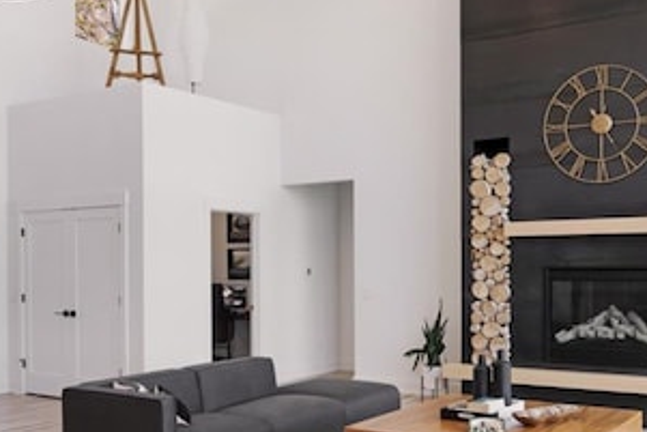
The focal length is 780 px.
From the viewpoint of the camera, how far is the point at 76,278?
26.0ft

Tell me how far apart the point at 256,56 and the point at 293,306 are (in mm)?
2932

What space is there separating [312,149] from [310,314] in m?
2.00

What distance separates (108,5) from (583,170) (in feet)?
20.2

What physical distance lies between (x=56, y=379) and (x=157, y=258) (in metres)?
1.75

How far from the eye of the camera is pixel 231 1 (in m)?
9.61

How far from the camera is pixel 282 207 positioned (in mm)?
9034

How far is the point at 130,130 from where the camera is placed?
24.7 ft

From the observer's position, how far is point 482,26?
278 inches

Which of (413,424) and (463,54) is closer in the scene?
(413,424)

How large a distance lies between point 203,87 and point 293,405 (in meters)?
5.44

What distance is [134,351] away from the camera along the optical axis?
7.43m

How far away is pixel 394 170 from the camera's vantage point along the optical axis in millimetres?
8159

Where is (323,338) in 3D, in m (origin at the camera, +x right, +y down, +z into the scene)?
(0.01, 1.52, 9.56)

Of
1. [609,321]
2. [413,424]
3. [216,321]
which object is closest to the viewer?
[413,424]

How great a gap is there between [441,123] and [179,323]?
328cm

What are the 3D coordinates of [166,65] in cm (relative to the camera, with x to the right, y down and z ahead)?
(-190, -181, 989)

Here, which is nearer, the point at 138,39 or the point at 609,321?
the point at 609,321

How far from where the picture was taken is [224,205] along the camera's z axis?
8.32 m

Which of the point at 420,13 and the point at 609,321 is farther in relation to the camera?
the point at 420,13

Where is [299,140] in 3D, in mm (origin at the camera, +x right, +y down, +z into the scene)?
(-251, -829, 8917)

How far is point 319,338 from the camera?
949 centimetres

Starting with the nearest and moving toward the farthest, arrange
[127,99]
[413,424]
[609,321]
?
[413,424], [609,321], [127,99]
